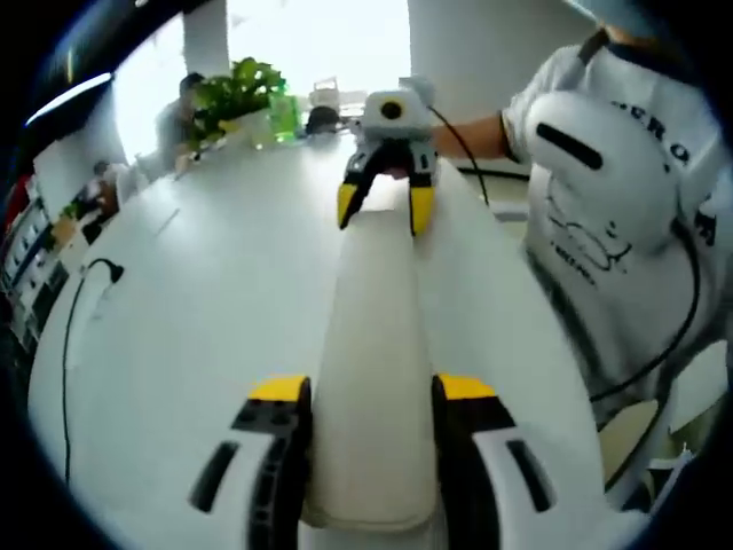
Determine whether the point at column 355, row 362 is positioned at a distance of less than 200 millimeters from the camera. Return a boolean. True
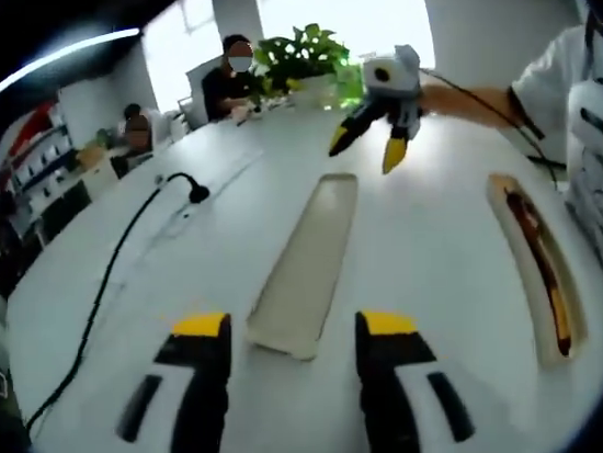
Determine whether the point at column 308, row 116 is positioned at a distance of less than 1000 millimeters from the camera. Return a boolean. True
